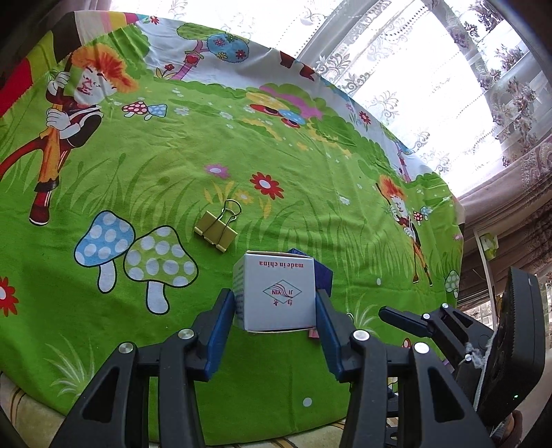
Question: Checking: how far is point x=276, y=348 from my camera right now?
Answer: 6.4 inches.

Question: Tell me how far it is between point x=366, y=83 and point x=230, y=94.
Answer: 16.2 inches.

Question: Measure how much further back point x=275, y=61 is relative to point x=230, y=94.
Answer: 2.2 inches.

Question: Would point x=366, y=83 be more than 7 inches from the camera in this shot?
Answer: Yes.

Question: How big is the depth gap between point x=201, y=144 and point x=89, y=216?
Answer: 3.5 inches.

Question: Estimate how far from the lens point x=219, y=400 is.
Answer: 4.8 inches.

